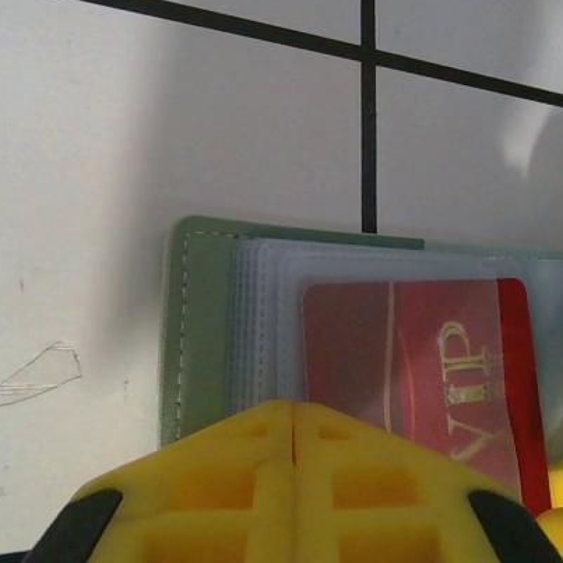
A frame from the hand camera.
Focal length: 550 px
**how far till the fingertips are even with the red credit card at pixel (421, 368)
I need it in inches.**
0.6in

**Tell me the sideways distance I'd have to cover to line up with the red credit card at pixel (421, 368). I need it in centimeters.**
2.7cm right

